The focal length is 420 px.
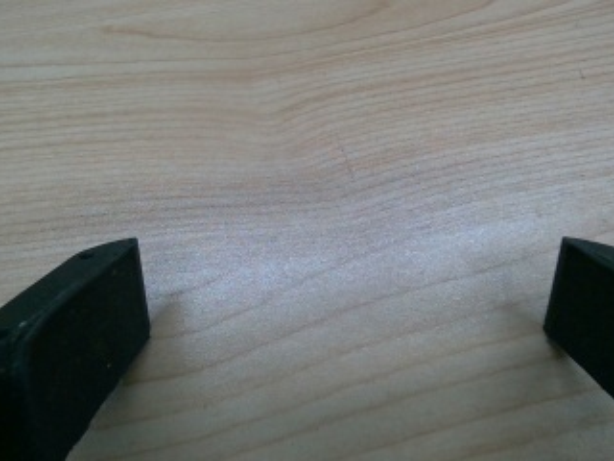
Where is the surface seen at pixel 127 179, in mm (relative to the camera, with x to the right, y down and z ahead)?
(-53, -15, 121)

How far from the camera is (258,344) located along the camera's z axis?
0.336 ft

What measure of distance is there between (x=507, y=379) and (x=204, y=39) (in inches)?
5.48

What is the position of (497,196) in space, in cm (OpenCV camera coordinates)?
(5.4, -1.0, 11.8)

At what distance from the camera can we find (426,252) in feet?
0.366

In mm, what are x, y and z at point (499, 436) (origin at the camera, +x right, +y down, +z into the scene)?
(44, 47, 94)

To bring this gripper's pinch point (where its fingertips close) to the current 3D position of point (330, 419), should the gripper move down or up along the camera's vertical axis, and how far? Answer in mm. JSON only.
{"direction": "down", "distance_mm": 36}

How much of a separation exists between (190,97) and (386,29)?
7.2 cm

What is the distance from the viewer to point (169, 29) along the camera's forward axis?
5.75 inches

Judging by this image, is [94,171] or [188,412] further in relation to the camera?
[94,171]

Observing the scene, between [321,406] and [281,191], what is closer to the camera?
[321,406]

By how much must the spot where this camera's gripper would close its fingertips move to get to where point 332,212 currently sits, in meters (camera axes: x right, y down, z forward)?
(-0.002, -0.013, 0.003)

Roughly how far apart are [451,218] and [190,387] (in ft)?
0.265

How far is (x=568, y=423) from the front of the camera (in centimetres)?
9.4

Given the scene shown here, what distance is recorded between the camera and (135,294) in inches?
3.29

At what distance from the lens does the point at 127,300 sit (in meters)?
0.080

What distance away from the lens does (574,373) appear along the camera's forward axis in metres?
0.099

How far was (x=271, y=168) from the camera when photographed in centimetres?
12.2

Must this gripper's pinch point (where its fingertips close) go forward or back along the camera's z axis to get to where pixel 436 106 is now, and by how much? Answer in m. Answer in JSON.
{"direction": "forward", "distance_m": 0.018}

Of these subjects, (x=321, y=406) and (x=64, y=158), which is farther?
(x=64, y=158)

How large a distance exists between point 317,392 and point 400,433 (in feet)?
0.067

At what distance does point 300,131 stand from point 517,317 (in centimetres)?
7.9

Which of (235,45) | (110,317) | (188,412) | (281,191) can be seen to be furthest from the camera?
(235,45)

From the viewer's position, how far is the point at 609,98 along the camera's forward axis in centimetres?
13.3

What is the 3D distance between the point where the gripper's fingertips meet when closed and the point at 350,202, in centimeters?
1.6

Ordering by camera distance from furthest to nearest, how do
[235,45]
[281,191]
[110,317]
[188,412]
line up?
[235,45], [281,191], [188,412], [110,317]
